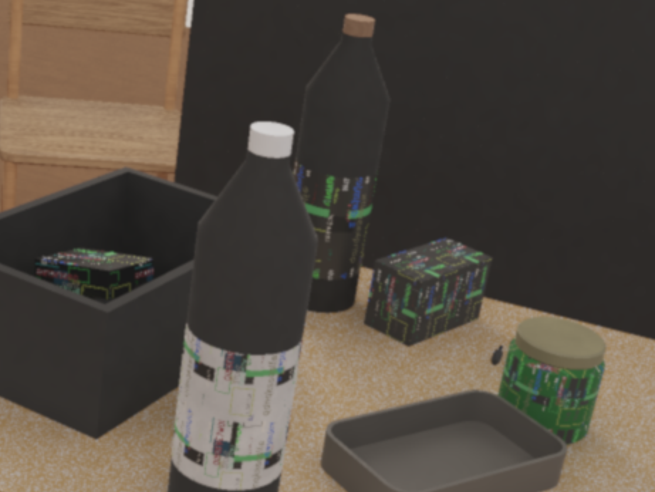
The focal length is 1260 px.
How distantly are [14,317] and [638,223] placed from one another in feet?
2.933

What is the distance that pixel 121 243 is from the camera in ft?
4.451

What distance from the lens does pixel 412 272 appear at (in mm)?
1302

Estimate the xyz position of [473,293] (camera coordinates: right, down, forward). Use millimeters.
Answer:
(159, 52, 1374)

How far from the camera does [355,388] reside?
47.57 inches

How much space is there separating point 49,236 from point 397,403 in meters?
0.378

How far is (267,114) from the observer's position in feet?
5.711

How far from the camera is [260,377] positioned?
2.987ft

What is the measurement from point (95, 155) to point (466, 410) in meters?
1.694

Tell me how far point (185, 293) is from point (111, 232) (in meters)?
0.245

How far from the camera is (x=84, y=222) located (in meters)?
1.281

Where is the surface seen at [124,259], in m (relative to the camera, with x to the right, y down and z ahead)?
(-0.191, 0.013, 1.176)

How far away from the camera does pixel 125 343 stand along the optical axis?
3.441ft

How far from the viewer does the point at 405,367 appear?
126.7 cm
